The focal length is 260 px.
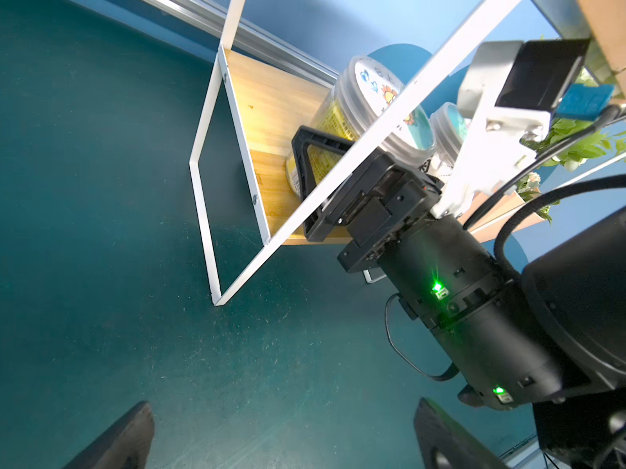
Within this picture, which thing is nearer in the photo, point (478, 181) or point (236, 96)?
point (478, 181)

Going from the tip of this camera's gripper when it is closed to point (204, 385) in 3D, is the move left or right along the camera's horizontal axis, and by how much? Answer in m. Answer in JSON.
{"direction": "left", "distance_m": 0.102}

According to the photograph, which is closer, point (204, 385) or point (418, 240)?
point (418, 240)

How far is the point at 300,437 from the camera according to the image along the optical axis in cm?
28.6

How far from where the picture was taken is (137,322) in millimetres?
240

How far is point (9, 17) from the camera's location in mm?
294

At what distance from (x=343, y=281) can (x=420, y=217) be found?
27.4cm

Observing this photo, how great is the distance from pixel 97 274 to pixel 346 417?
0.33 metres

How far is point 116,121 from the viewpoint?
1.038ft

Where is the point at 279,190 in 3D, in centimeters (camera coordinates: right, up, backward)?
(-2.8, 3.2, -21.1)

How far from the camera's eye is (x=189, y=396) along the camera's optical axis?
24.0 cm

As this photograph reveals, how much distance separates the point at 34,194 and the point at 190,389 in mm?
239

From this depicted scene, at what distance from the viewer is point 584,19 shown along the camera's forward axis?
0.430ft

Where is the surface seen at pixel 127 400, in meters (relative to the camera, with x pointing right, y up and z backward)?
(-0.167, -0.140, -0.211)

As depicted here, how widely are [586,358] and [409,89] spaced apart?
0.417 feet

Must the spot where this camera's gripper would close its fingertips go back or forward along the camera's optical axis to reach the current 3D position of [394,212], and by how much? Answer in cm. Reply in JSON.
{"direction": "forward", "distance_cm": 6.4}

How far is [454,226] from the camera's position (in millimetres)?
168

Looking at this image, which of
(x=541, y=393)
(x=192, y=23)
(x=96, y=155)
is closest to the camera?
(x=541, y=393)

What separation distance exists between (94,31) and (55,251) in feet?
1.04

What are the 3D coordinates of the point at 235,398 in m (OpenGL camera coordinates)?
(-0.084, -0.164, -0.263)

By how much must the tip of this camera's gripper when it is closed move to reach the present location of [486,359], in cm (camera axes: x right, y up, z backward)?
(9.8, -0.5, -5.0)

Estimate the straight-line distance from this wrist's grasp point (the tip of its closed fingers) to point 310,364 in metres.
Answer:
0.26

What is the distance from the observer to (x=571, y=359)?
0.13 m

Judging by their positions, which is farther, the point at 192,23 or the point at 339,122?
the point at 192,23

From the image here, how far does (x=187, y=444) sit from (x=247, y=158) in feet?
0.82

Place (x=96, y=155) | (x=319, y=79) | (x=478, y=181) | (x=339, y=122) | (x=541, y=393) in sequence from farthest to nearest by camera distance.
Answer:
(x=319, y=79)
(x=96, y=155)
(x=339, y=122)
(x=478, y=181)
(x=541, y=393)

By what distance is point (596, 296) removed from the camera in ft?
0.39
